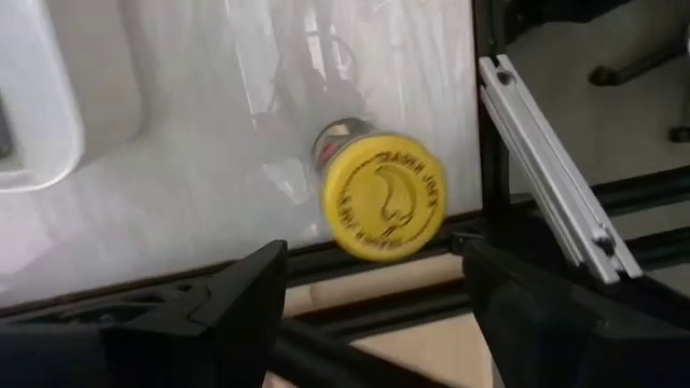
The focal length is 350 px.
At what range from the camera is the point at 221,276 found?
0.255 feet

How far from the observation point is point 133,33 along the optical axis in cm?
20.5

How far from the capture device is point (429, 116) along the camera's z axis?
24.9 cm

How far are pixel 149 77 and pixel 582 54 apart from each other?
128.2 centimetres

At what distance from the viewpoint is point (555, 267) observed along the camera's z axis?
0.622 ft

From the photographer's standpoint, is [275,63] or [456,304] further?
[456,304]

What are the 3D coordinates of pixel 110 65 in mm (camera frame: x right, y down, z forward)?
(-121, -67, 177)

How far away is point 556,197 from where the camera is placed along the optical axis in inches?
7.55

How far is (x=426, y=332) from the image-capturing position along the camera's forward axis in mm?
288

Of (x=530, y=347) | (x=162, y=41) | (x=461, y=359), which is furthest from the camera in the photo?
(x=461, y=359)

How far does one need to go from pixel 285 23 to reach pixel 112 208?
16.7 cm

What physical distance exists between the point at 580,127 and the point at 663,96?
0.306 metres

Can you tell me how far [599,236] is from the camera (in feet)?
0.589

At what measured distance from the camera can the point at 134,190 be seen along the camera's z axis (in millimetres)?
231

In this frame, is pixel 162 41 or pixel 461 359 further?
pixel 461 359

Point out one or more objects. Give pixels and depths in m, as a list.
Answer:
- black frame rail (495,162): 0.265 m

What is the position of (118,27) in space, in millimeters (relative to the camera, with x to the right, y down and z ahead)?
(-130, -96, 195)

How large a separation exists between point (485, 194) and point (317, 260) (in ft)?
0.458
